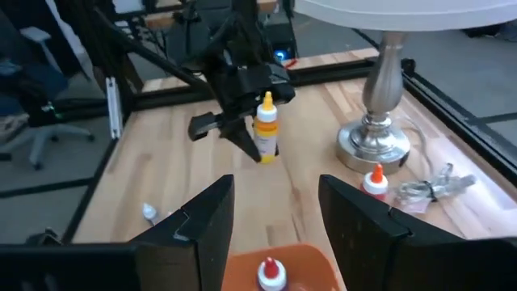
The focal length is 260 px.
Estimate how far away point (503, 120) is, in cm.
175.4
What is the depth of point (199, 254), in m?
0.061
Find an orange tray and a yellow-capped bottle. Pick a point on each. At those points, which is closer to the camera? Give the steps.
Orange tray: at (311, 277), depth ≈ 31.5 cm
Yellow-capped bottle: at (266, 122), depth ≈ 36.6 cm
Comparison: 31.5 < 36.6
Closer: orange tray
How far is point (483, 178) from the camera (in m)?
0.435
